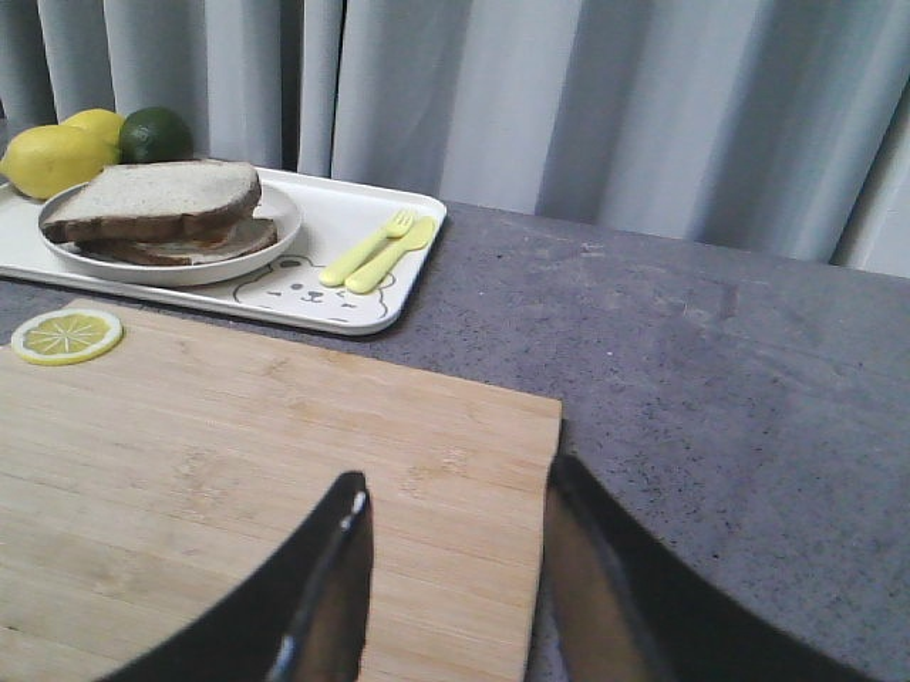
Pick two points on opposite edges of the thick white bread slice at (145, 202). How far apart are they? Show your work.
True size ≈ 14.6 cm
Endpoints: (57, 208), (260, 195)
Size in the image = sqrt((260 - 57)^2 + (208 - 195)^2) = 203 px
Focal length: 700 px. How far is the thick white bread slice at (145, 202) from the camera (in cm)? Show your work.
Depth = focal length * true size / size in the image = 700 * 14.6 / 203 = 50.3 cm
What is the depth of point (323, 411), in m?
0.394
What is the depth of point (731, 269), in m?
0.664
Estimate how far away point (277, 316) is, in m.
0.486
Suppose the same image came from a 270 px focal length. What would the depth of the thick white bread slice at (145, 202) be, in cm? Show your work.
Depth = focal length * true size / size in the image = 270 * 14.6 / 203 = 19.4 cm
